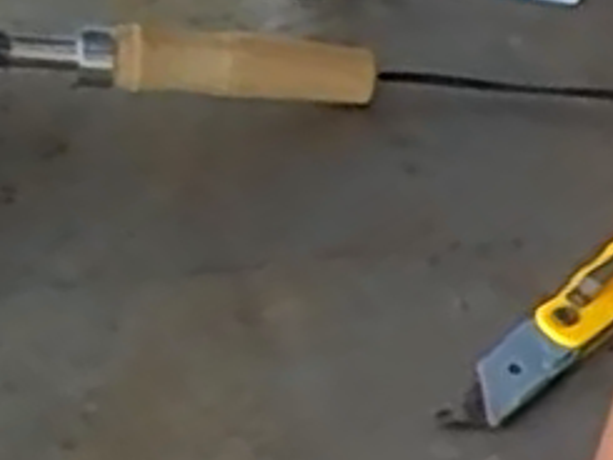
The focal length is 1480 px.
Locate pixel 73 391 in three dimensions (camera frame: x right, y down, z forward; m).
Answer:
(-0.092, 0.064, 0.597)

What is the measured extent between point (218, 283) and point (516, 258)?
0.130 metres

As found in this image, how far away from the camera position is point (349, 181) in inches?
26.74

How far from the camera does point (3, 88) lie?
28.77 inches

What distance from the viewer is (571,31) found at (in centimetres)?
75.2

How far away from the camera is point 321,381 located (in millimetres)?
596

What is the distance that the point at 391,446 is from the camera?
0.570m

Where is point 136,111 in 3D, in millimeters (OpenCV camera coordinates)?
(-81, -57, 722)

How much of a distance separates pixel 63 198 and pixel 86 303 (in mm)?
71

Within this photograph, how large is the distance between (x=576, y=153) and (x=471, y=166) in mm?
50

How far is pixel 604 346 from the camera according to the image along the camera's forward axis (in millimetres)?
595

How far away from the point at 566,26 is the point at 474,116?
8.9cm

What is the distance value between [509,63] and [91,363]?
0.266 meters

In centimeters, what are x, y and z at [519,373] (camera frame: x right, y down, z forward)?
(8.4, 5.7, 58.2)

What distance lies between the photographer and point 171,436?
0.580 m

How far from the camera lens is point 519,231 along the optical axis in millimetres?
655

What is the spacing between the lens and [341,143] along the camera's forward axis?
70.0 cm

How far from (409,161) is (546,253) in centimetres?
8.1
